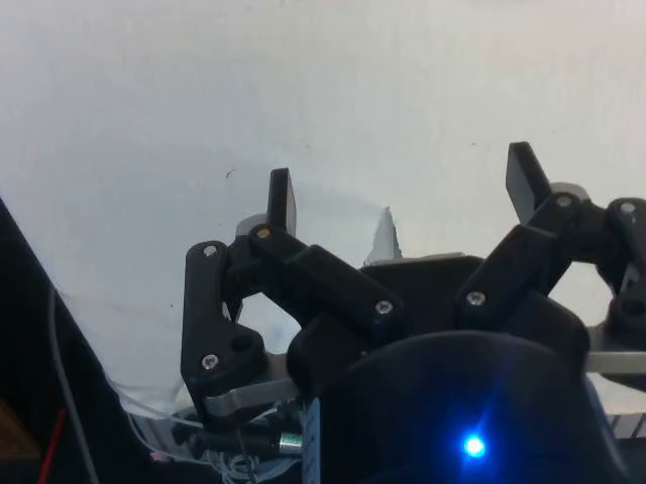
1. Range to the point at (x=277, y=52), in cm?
49.1 centimeters.
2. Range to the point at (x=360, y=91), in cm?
51.5 centimeters.
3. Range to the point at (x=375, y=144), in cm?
55.3 centimeters.
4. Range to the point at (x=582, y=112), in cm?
53.1 centimeters.
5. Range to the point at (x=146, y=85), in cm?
51.1 centimeters.
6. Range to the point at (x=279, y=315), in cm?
71.8 centimeters.
